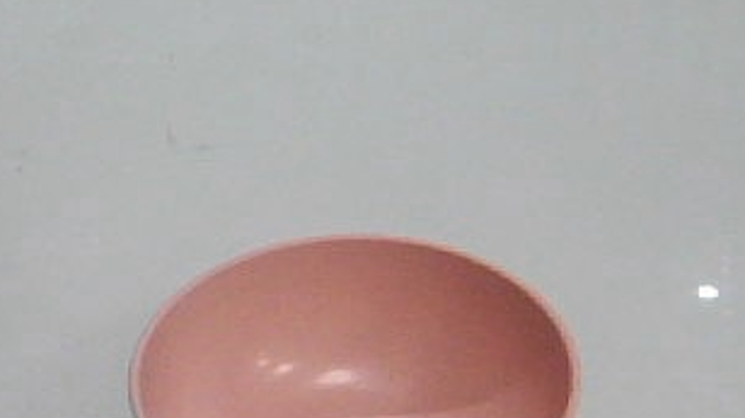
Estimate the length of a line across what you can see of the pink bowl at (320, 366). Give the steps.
Real size ≈ 13.0 cm
Edge pixels: (131, 385), (576, 396)
Size in the image = √((576 − 131)² + (396 − 385)²) = 445 px
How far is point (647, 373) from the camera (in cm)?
43.1
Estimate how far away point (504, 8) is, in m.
0.697
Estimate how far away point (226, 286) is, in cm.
40.0
